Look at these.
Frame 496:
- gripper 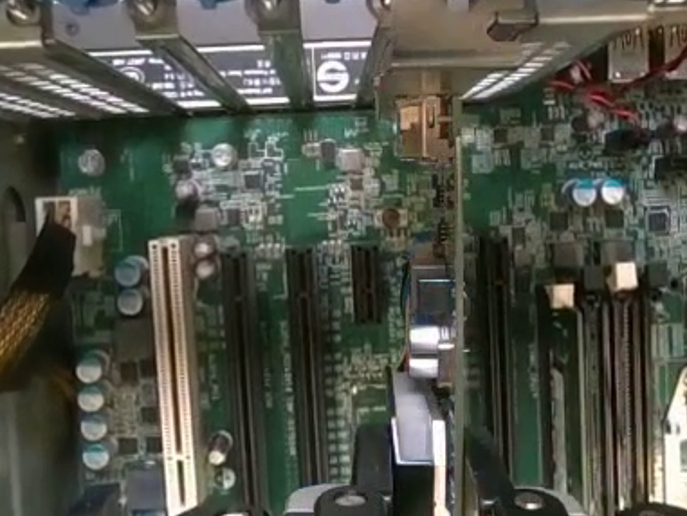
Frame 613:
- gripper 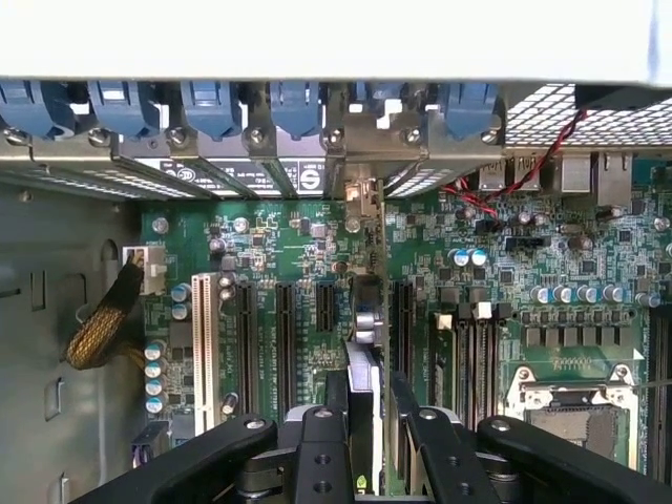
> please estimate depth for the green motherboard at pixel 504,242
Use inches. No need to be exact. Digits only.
9
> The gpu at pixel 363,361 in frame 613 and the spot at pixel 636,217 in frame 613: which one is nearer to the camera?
gpu at pixel 363,361 in frame 613
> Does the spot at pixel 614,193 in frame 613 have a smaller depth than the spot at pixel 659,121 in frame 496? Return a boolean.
True
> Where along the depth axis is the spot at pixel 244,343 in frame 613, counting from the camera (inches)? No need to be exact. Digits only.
8
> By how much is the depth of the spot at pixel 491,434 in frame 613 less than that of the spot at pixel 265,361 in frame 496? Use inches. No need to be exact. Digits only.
5
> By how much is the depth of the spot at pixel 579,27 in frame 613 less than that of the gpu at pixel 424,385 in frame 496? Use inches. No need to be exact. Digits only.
3
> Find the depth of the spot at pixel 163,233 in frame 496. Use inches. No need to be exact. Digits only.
9
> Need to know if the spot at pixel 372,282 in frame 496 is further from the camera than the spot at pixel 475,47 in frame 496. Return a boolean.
True
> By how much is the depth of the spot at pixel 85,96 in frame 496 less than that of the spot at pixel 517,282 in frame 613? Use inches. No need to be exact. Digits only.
2
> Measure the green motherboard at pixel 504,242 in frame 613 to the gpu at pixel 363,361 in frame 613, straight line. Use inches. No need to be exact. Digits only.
5
